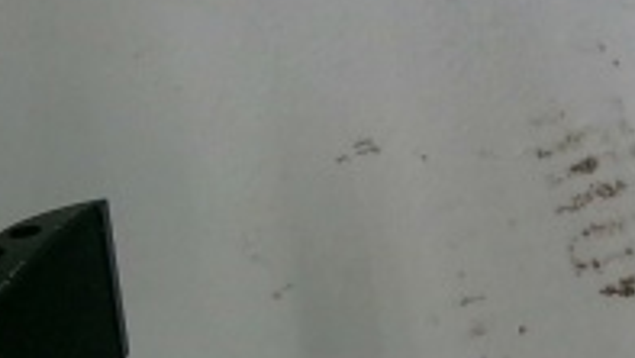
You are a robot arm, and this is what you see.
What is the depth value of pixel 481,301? Maybe 236 mm.
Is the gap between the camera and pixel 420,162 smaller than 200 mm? no
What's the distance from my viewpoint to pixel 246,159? It's roughly 250 mm from the lens.
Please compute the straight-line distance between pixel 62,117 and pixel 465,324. They're about 159 mm apart.
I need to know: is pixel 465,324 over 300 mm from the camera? no
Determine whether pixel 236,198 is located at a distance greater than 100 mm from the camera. yes
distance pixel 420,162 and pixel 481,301 53 mm or so.
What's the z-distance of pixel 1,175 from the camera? Pixel 1,175 sits about 250 mm away.
